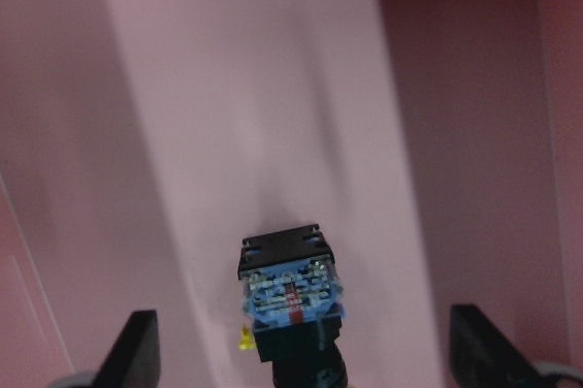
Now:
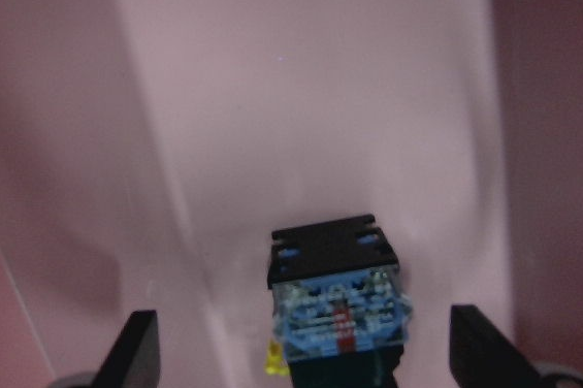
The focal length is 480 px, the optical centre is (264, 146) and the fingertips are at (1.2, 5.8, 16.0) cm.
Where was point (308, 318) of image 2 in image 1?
[267, 298]
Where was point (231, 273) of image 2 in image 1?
[212, 274]
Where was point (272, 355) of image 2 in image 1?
[244, 335]
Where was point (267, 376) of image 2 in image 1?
[240, 352]
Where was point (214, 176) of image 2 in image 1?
[198, 200]
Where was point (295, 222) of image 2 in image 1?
[260, 232]
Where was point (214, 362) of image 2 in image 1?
[199, 346]
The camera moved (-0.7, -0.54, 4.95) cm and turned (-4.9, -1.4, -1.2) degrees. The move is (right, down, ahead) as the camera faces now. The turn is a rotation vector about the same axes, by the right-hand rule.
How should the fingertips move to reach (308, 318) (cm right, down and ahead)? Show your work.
Match in image 1: (267, 298)
Lens distortion: small
Without the rotation = (267, 298) rotated by (4.9, 1.4, 1.2) degrees = (276, 254)
Disparity in y = 254 − 318 = -64 px
Pixels from centre = 254 − 146 = 108 px
Depth = (focal length × move down − pixels from centre × move ahead) / disparity = (480 × (-0.54) − 108 × 4.95) / (-64) = (-259.2 − 534.6) / (-64) = -793.8 / (-64) = 12.4 cm
Right of the camera = (x − centre x) × depth / focal length = (308 − 264) × 12.4 / 480 = 1.1 cm
Down from the camera = (y − centre y) × depth / focal length = (318 − 146) × 12.4 / 480 = 4.4 cm
From the fingertips = (right, down, depth) − fingertips = (1.1, 4.4, 12.4) − (1.2, 5.8, 16.0) = (-0.1, -1.4, -3.6) cm
Would closing now pinch that exact spot? maybe
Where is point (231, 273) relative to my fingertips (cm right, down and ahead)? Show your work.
Match in image 1: (212, 274)
Lens distortion: small
Without the rotation = (212, 274) rotated by (4.9, 1.4, 1.2) degrees = (223, 230)
Disparity in y = 230 − 273 = -43 px
Pixels from centre = 230 − 146 = 84 px
Depth = (focal length × move down − pixels from centre × move ahead) / disparity = (480 × (-0.54) − 84 × 4.95) / (-43) = (-259.2 − 415.8) / (-43) = -675 / (-43) = 15.7 cm
Right of the camera = (x − centre x) × depth / focal length = (231 − 264) × 15.7 / 480 = -1.1 cm
Down from the camera = (y − centre y) × depth / focal length = (273 − 146) × 15.7 / 480 = 4.2 cm
From the fingertips = (right, down, depth) − fingertips = (-1.1, 4.2, 15.7) − (1.2, 5.8, 16.0) = (-2.3, -1.6, -0.3) cm
Would closing now pinch that exact spot? maybe
